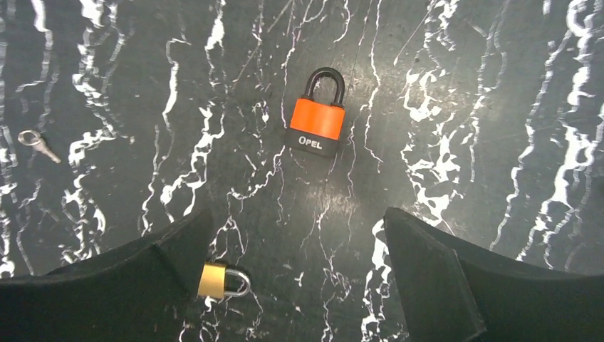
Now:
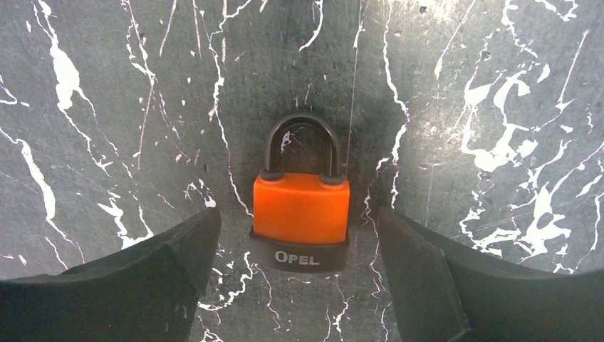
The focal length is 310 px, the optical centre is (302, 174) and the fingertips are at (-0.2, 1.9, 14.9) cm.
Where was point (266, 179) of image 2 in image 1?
[304, 98]
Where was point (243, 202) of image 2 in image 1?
[284, 119]
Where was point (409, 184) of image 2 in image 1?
[375, 122]
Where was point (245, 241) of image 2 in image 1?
[278, 145]
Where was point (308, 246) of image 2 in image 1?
[318, 136]
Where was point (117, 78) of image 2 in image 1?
[242, 39]
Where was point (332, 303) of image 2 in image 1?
[320, 203]
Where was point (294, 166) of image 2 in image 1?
[318, 101]
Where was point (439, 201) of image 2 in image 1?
[391, 136]
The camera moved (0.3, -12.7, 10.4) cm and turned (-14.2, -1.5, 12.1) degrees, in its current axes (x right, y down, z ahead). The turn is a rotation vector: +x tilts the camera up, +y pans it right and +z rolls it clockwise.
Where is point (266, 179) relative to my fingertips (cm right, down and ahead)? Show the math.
In image 1: (304, 98)
Lens distortion: small
With the camera's turn undone = (304, 98) rotated by (14.2, 1.5, -12.1) degrees = (286, 11)
Shift in y = 11 - 179 = -168 px
Pixels from centre = 11 - 174 = -163 px
Depth = (focal length * move down - pixels from centre * move ahead) / shift = (310 * (-12.7) - (-163) * 10.4) / (-168) = (-3937 - (-1695.2)) / (-168) = -2241.8 / (-168) = 13.3 cm
Right of the camera = (x - centre x) * depth / focal length = (266 - 302) * 13.3 / 310 = -1.5 cm
Down from the camera = (y - centre y) * depth / focal length = (179 - 174) * 13.3 / 310 = 0.2 cm
Offset = (right, down, depth) - fingertips = (-1.5, 0.2, 13.3) - (-0.2, 1.9, 14.9) = (-1.3, -1.7, -1.6) cm
Between the fingers? no
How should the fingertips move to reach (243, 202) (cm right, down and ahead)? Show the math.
In image 1: (284, 119)
Lens distortion: small
With the camera's turn undone = (284, 119) rotated by (14.2, 1.5, -12.1) degrees = (271, 40)
Shift in y = 40 - 202 = -162 px
Pixels from centre = 40 - 174 = -134 px
Depth = (focal length * move down - pixels from centre * move ahead) / shift = (310 * (-12.7) - (-134) * 10.4) / (-162) = (-3937 - (-1393.6)) / (-162) = -2543.4 / (-162) = 15.7 cm
Right of the camera = (x - centre x) * depth / focal length = (243 - 302) * 15.7 / 310 = -3.0 cm
Down from the camera = (y - centre y) * depth / focal length = (202 - 174) * 15.7 / 310 = 1.4 cm
Offset = (right, down, depth) - fingertips = (-3.0, 1.4, 15.7) - (-0.2, 1.9, 14.9) = (-2.8, -0.5, 0.8) cm
Between the fingers? maybe
